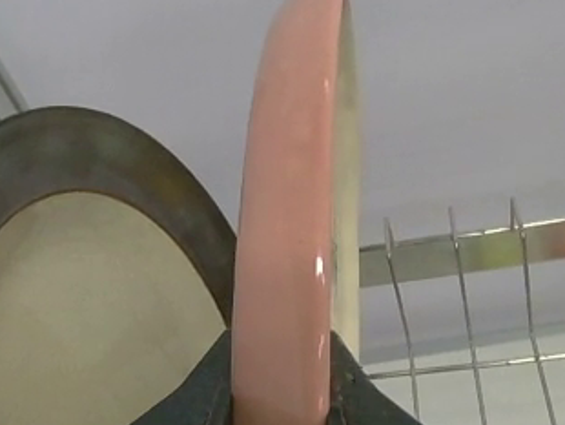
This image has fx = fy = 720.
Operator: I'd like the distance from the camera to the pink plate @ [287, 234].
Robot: approximately 10.6 centimeters
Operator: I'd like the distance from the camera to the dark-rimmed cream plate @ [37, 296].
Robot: approximately 22.8 centimeters
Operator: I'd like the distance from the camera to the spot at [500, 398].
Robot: approximately 67.6 centimeters
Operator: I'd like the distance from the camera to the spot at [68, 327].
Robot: approximately 24.2 centimeters
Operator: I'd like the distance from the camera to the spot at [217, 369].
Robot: approximately 11.6 centimeters
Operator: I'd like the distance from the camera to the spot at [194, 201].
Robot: approximately 31.0 centimeters
